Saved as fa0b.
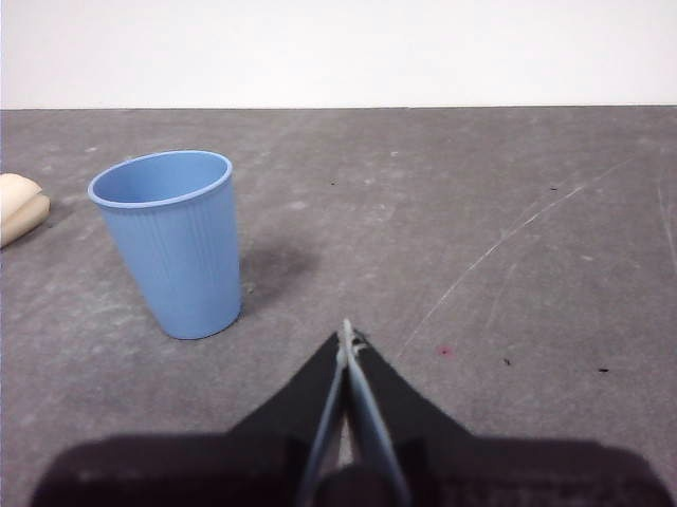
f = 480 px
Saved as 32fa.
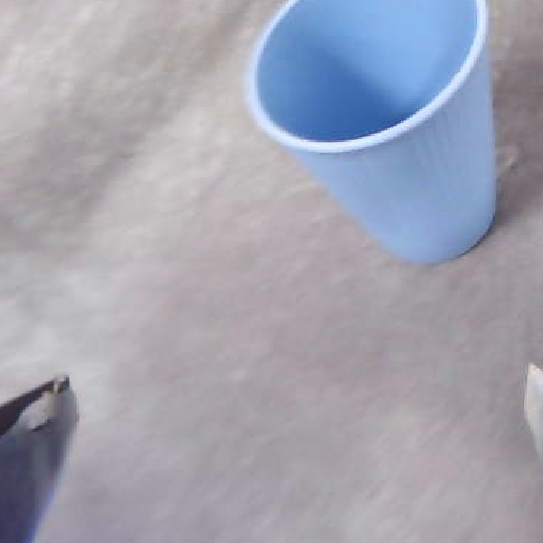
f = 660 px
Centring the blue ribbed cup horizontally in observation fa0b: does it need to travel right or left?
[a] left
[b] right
b
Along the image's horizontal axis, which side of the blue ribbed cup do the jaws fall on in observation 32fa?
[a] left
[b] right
a
